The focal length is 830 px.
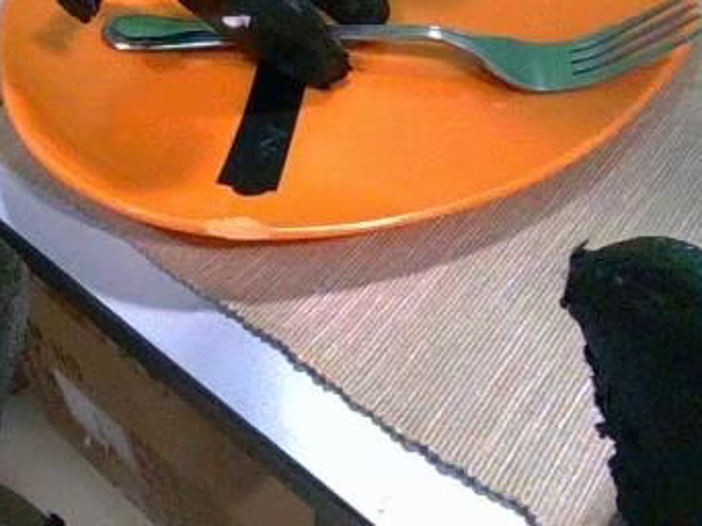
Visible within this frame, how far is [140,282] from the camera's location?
0.727ft

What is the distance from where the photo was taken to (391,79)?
0.269 metres

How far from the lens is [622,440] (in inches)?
3.73

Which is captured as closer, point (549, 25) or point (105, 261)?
point (105, 261)

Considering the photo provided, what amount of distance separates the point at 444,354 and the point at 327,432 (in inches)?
1.43

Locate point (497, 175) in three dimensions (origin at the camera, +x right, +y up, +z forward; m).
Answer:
(0.040, 0.024, 0.238)

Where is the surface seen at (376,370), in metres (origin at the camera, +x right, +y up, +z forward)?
(0.006, -0.026, 0.209)

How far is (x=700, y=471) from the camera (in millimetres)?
81

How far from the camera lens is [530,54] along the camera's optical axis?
0.887ft

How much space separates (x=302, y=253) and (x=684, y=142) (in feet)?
0.406

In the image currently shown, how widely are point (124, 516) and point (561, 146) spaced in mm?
756

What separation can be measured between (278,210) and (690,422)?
0.160m

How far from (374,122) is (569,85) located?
0.061 metres

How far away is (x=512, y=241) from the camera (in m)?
0.237

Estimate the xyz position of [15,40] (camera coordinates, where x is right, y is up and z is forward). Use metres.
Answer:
(-0.116, 0.077, 0.273)

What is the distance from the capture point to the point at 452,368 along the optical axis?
21.2 centimetres

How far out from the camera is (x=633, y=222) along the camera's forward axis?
244 millimetres

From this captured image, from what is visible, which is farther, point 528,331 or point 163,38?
point 163,38

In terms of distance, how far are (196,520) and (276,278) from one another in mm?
570

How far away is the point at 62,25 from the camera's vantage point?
0.942 ft
